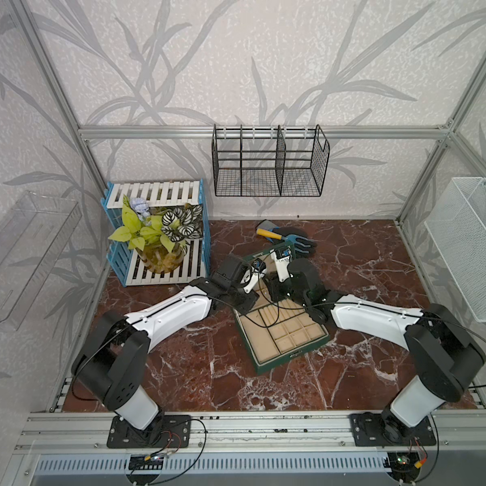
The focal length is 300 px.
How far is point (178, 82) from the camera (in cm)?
86.3
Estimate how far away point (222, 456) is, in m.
0.718
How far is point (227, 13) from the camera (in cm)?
74.3
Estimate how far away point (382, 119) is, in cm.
95.9
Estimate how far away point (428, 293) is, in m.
1.053
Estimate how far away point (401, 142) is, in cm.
102.3
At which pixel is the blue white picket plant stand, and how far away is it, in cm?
(126, 262), 105.8 cm
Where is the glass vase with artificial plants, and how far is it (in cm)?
(159, 237), 85.1 cm
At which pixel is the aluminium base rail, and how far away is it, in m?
(224, 448), 0.734 m
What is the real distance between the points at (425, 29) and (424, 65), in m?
0.090
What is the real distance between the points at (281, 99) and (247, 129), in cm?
13.4
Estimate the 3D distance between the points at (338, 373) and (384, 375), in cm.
12.8
